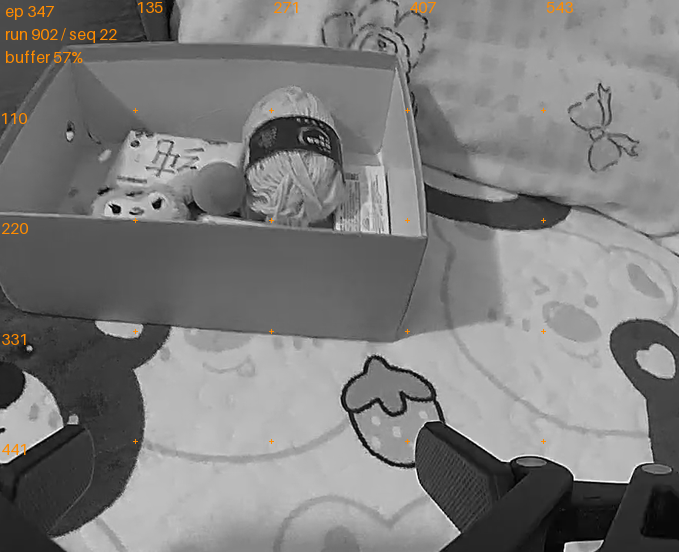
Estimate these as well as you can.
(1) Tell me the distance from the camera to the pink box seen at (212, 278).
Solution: ~14.1 inches.
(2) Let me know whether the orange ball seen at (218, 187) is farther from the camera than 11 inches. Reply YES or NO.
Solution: YES.
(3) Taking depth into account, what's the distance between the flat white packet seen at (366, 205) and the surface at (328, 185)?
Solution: ~1.8 inches.
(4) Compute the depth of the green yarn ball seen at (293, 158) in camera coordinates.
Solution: ~17.0 inches.
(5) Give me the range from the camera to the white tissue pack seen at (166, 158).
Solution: ~19.3 inches.
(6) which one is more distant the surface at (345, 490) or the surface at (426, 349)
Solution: The surface at (426, 349).
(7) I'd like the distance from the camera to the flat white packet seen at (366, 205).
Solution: ~18.7 inches.
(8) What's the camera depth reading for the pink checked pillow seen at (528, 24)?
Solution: ~17.8 inches.
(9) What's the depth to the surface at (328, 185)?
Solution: ~17.4 inches.
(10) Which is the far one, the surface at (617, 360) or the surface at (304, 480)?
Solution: The surface at (617, 360).
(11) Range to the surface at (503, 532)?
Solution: ~3.0 inches.
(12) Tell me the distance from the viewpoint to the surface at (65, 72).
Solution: ~17.9 inches.
